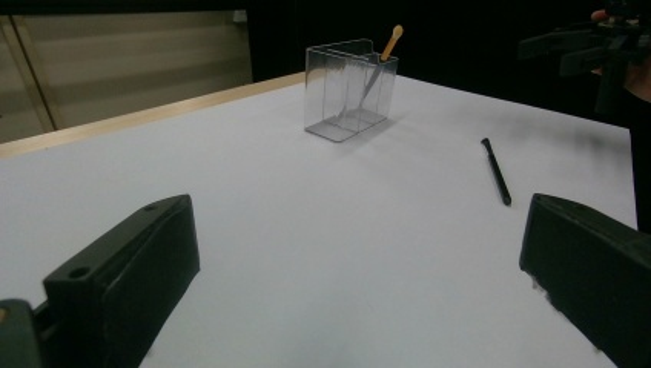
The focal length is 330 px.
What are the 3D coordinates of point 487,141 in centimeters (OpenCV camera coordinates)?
(20.7, -5.4, 42.4)

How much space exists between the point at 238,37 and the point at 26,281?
6.008ft

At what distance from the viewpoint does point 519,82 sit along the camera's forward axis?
0.801m

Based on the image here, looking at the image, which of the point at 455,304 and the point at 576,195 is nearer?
the point at 455,304

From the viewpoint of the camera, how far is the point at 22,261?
0.218m

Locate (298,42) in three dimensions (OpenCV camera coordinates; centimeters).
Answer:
(-10.3, -53.7, 125.5)

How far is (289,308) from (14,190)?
0.863 ft

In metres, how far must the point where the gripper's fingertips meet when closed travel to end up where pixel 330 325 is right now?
0.113

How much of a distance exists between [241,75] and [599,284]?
6.628 ft

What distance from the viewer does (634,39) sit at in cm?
36.1

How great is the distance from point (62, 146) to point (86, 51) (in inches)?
47.48

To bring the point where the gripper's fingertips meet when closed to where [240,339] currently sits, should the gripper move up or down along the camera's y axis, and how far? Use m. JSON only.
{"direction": "down", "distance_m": 0.079}

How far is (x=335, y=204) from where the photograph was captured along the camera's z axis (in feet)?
0.979

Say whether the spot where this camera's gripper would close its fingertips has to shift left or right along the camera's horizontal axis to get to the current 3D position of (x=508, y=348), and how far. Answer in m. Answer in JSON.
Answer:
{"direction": "right", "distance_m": 0.097}

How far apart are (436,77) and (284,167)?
0.742 m

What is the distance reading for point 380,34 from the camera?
3.331 feet

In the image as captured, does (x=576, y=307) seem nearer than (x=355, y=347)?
Yes

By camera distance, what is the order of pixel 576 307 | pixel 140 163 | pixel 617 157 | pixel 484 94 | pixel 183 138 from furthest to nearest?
pixel 484 94 → pixel 617 157 → pixel 183 138 → pixel 140 163 → pixel 576 307

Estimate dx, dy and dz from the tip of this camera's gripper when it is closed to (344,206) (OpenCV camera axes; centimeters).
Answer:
(0.7, 1.2, 18.4)

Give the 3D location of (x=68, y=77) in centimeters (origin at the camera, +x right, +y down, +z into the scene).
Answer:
(-97.1, -40.3, 124.5)

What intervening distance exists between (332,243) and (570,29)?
0.442 meters

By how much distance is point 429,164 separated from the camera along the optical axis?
1.231 ft

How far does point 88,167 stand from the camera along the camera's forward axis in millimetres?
319

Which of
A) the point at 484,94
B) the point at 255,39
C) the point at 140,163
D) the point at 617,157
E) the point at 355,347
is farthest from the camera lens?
the point at 255,39

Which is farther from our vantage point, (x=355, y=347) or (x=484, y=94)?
(x=484, y=94)

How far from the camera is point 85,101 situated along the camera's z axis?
1322 mm

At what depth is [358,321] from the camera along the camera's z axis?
0.658ft
